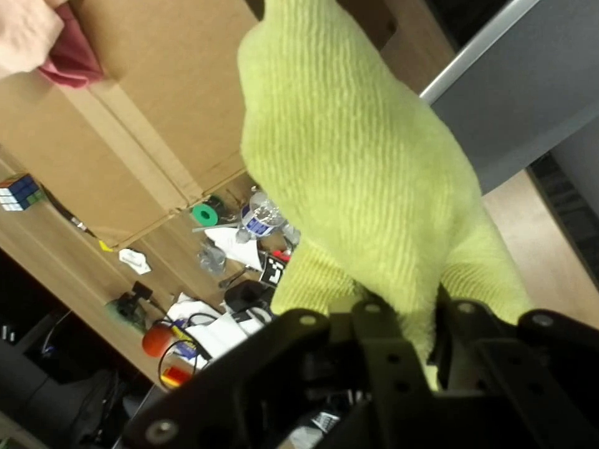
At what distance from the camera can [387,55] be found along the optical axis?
1.819 feet

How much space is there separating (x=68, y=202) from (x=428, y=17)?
0.464m

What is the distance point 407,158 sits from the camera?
0.428 ft

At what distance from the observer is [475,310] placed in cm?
12.6

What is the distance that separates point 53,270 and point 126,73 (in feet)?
3.266

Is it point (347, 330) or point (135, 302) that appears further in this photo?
point (135, 302)

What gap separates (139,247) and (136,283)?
13.6 centimetres

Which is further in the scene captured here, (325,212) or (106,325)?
(106,325)

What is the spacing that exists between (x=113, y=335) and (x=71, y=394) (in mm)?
2191

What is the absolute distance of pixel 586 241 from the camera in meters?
1.376

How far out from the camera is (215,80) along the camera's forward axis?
35.9cm

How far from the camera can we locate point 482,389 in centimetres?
9.9

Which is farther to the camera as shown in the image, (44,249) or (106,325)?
(106,325)

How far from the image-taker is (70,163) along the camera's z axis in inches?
19.28

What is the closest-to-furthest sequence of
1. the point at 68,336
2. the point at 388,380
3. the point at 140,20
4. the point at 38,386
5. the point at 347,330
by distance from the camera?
the point at 388,380, the point at 347,330, the point at 140,20, the point at 68,336, the point at 38,386

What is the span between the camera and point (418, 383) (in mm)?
89

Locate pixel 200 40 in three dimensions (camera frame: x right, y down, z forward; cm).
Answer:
(-7.3, -13.7, 34.4)

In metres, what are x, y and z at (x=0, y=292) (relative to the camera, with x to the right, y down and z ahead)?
(-1.393, 0.319, 2.169)

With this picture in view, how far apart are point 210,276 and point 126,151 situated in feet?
1.821

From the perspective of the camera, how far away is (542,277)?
25.41 inches

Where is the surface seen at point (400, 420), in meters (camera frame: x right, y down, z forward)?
(0.017, 0.033, 0.077)

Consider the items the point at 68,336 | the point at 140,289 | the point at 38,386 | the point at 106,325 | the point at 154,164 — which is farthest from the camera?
the point at 38,386

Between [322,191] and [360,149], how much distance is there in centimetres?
1.6
